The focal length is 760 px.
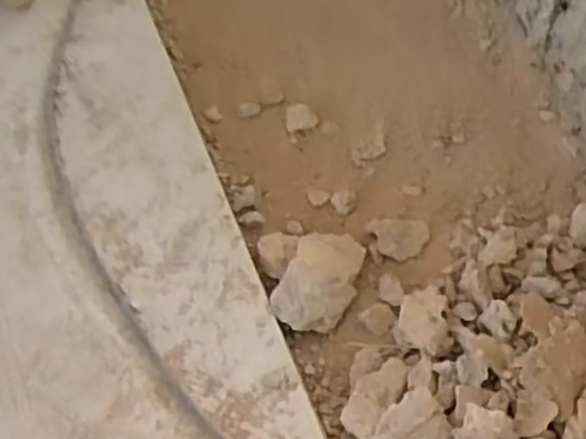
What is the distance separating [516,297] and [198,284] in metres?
0.305

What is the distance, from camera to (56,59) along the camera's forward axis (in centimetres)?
91.7

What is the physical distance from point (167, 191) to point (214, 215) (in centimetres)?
6.0

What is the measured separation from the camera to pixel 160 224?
0.797 meters

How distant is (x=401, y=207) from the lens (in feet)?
2.589

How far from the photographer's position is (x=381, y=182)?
809 millimetres

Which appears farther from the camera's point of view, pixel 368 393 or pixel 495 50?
pixel 495 50

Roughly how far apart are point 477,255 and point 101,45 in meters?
0.498

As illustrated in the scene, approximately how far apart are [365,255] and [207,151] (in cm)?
21.5

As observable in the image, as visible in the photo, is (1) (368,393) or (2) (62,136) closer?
(1) (368,393)

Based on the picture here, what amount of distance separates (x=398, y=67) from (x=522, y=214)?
0.233 metres

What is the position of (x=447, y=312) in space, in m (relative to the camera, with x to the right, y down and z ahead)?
(0.143, 0.085, 0.690)

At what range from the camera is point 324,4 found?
0.947 m

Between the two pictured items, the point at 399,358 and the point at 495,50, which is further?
the point at 495,50

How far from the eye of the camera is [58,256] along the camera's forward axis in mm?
797

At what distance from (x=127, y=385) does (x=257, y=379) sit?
12.3 cm

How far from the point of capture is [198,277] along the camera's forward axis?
2.487 ft

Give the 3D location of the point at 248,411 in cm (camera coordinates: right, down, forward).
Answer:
(-4.0, 17.3, 68.0)

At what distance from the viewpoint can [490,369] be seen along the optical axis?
2.091ft

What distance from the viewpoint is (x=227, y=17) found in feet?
3.131

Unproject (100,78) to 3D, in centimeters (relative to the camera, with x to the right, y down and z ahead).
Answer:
(-21.3, -15.4, 89.6)
